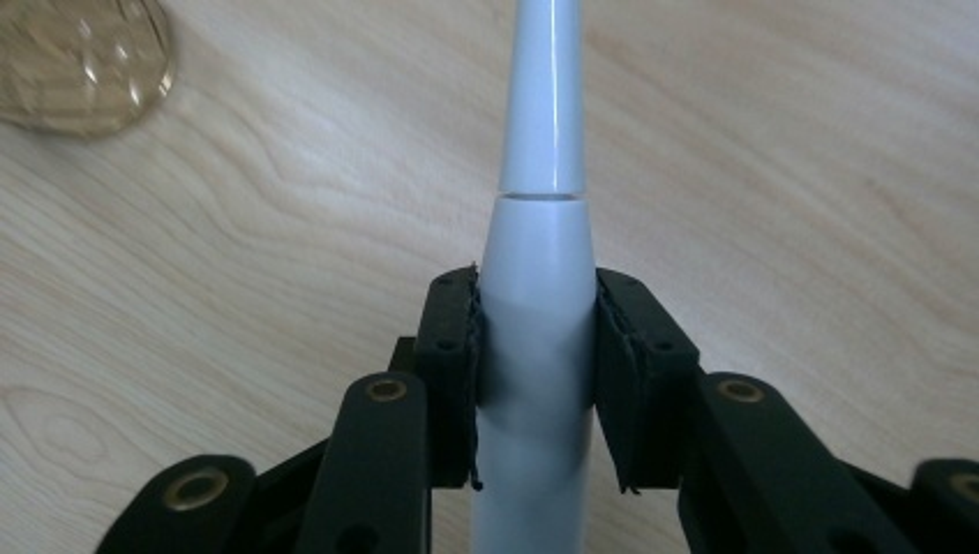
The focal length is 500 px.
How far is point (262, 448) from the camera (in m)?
0.177
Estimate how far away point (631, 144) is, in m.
0.186
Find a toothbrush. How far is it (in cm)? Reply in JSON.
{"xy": [539, 259], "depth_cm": 8.6}
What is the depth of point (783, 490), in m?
0.052
